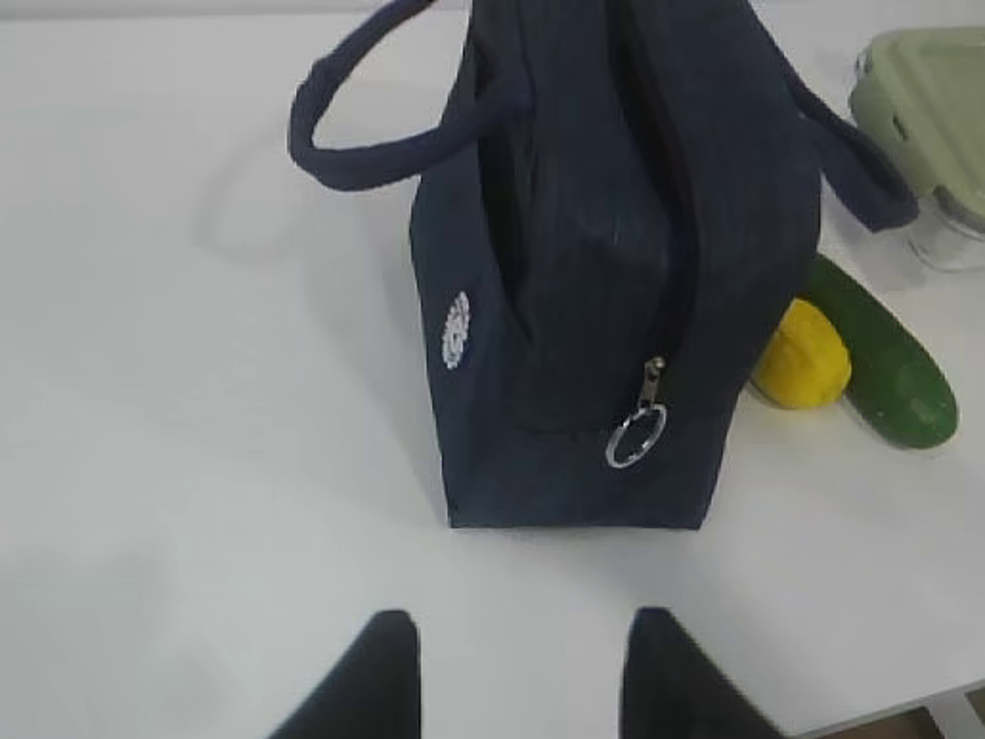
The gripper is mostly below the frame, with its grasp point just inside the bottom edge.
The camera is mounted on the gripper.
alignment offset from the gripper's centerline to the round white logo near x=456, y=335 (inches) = 1.0 to the left; 1.3 down
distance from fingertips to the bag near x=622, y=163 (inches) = 9.2
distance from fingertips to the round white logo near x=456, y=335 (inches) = 11.9
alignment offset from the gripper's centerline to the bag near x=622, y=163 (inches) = 1.4 to the right; 1.8 up
